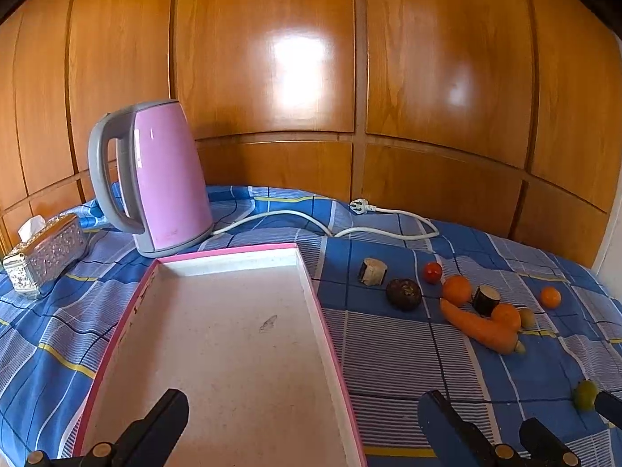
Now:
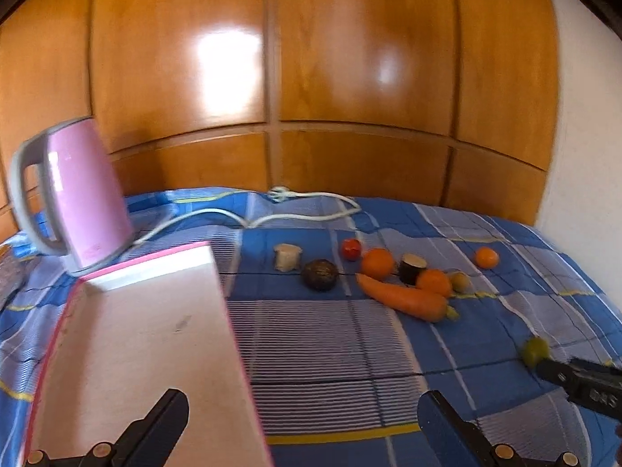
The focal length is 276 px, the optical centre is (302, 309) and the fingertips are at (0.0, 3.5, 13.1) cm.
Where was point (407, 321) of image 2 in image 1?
[479, 350]
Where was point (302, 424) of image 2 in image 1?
[386, 437]
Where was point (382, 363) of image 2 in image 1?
[457, 388]
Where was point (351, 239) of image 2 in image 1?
[433, 263]
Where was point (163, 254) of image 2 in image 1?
[250, 249]
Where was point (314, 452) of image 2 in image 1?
[396, 464]
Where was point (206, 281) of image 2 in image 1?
[294, 283]
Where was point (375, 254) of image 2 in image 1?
[455, 281]
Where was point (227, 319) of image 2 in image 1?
[323, 325]
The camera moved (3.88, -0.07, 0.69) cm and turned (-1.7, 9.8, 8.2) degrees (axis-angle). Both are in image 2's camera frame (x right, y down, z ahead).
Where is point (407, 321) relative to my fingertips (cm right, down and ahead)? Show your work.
In image 1: (479, 350)
Lens distortion: too large to triangulate
Depth by eye: about 25.9 cm
Right of the camera: about 10.4 cm
Down from the camera: about 1.2 cm
Offset = (right, down, depth) - fingertips = (10.4, 1.2, 25.9) - (0.0, 3.5, 13.1) = (10.4, -2.3, 12.8) cm
Between the fingers? no
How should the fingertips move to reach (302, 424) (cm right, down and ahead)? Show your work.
In image 1: (386, 437)
Lens distortion: too large to triangulate
Depth by eye: about 17.4 cm
Right of the camera: about 0.0 cm
Down from the camera: about 7.7 cm
Offset = (right, down, depth) - fingertips = (0.0, 7.7, 17.4) - (0.0, 3.5, 13.1) = (0.0, 4.2, 4.3) cm
Between the fingers? no
